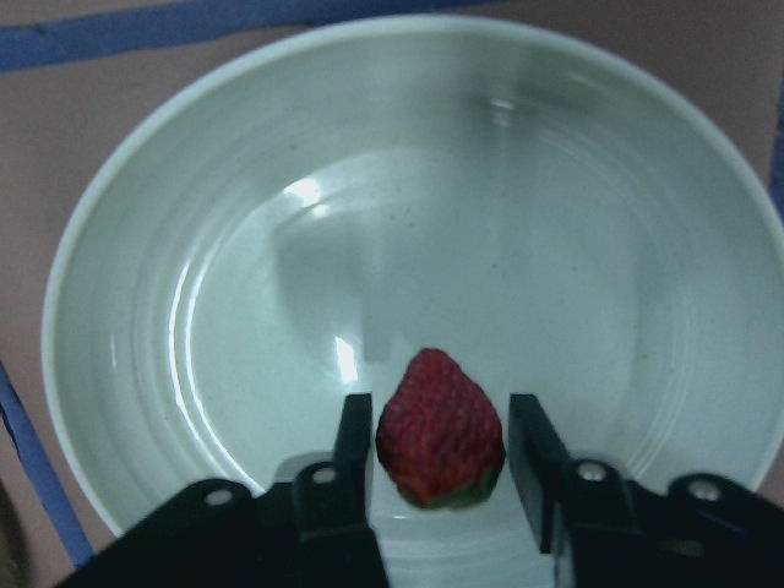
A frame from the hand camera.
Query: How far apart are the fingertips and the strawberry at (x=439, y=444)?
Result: 2.7 centimeters
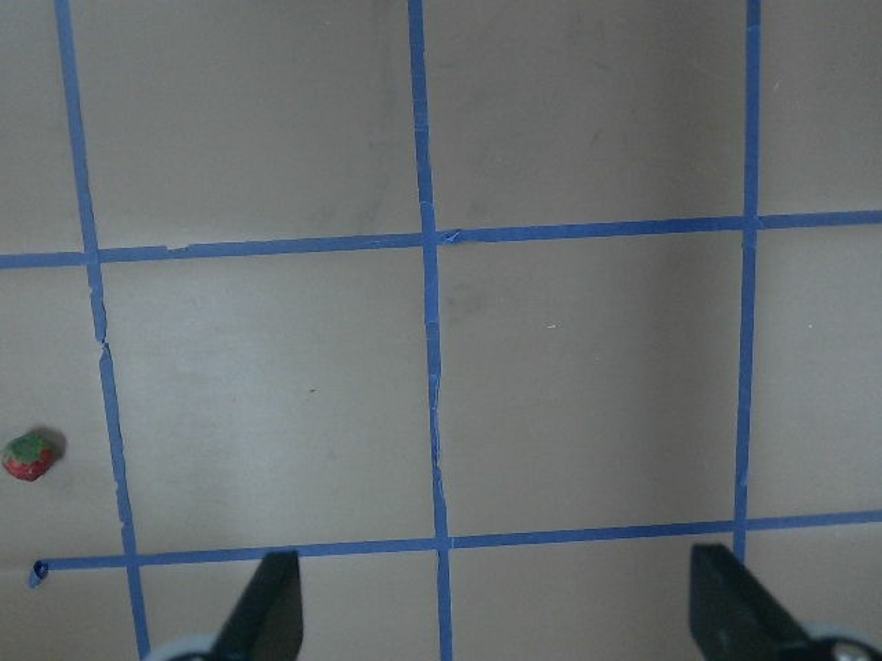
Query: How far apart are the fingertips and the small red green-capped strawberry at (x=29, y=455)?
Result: 44.0 centimeters
